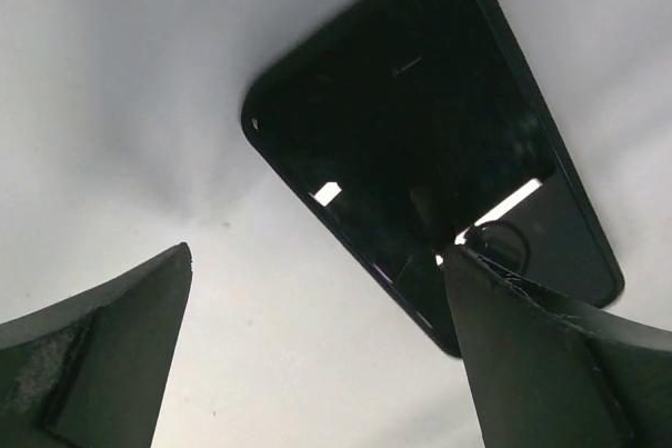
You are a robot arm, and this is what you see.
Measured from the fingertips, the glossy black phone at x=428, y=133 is 5.5 centimeters away.
